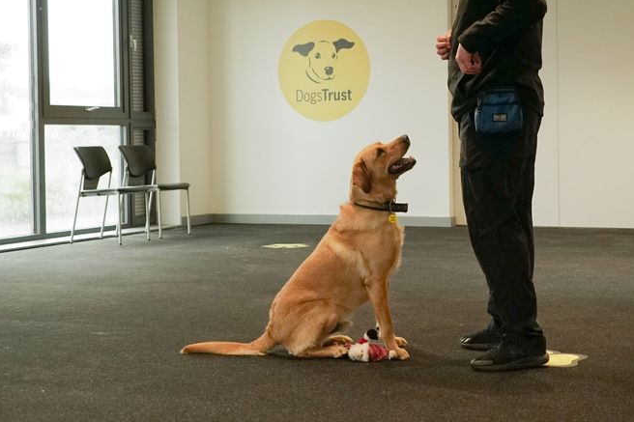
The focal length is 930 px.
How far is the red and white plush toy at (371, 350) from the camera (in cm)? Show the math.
Edges: (347, 353), (389, 353)
Actual size ≈ 16.0 cm
Apparent size = 389 − 347 = 42 px
Depth = focal length × actual size ÷ apparent size = 930 × 16.0 ÷ 42 = 354.3 cm
